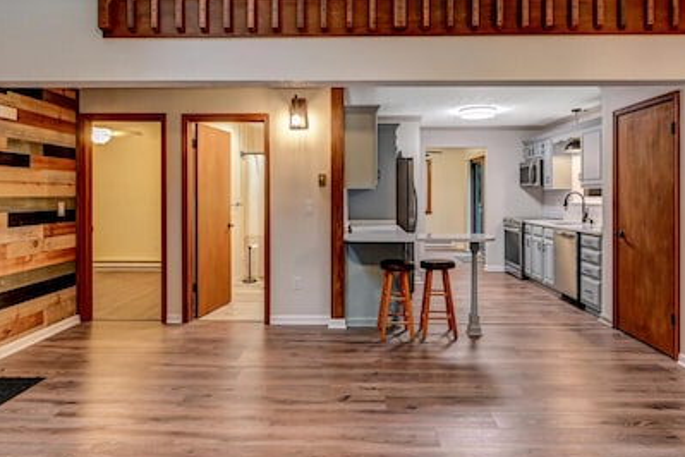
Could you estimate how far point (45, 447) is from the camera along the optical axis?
9.10 feet

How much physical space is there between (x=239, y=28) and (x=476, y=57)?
1.65 meters

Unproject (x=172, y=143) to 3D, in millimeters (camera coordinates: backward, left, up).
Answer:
(-5272, 1678, 850)

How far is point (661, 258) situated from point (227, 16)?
12.1 feet

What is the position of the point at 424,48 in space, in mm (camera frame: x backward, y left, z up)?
(-3614, -570, 1245)

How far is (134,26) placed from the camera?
361cm

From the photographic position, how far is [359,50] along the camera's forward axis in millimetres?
3627

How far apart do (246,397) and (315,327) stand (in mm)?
1783

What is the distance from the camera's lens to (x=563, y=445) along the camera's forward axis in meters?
2.75

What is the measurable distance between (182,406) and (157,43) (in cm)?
238

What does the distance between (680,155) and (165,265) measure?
4541 millimetres

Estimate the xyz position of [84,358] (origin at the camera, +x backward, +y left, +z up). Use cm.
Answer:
(-423, 197, -98)

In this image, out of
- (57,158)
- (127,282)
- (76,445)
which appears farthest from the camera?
(127,282)

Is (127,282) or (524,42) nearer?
(524,42)

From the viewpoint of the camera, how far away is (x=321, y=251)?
5.18 m

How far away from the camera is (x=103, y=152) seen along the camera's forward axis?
923cm

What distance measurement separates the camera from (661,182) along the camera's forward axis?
13.3 ft

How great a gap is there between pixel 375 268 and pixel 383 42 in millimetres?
2293

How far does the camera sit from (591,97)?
590cm

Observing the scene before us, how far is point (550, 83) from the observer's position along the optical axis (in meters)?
3.65

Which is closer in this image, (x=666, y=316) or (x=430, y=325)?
(x=666, y=316)

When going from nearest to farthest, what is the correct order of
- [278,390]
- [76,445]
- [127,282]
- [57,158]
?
[76,445], [278,390], [57,158], [127,282]

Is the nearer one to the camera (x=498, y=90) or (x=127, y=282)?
(x=498, y=90)
